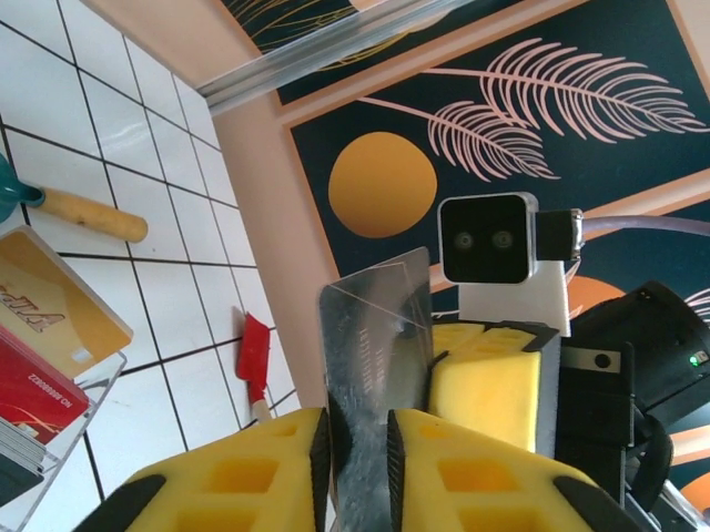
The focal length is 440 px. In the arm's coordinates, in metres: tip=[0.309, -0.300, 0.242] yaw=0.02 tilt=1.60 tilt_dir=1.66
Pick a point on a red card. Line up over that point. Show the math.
Red card: at (40, 401)
Spot straight below the gripper: (358, 428)
Offset right in the picture ≈ 0.012 m, ignoring height (the point only appears left of the landing spot because of the viewpoint)
Offset up in the picture ≈ 0.105 m
Picture right, in the arm's axes = (cos(yaw), sin(yaw)) = (cos(0.02), sin(0.02)) = (1.000, 0.020)
Picture up, in the arm's axes = (-sin(yaw), cos(yaw)) = (-0.020, 1.000)
Move = offset right * picture right + offset up * picture up = 0.012 * (1.000, 0.020) + 0.105 * (-0.020, 1.000) = (0.010, 0.105) m
New position = tip + move = (0.309, -0.300) + (0.010, 0.105) = (0.319, -0.195) m
Length of the move = sqrt(0.010^2 + 0.105^2) = 0.105 m
Lined up already (within 0.02 m)? 0.105 >= 0.02, so no
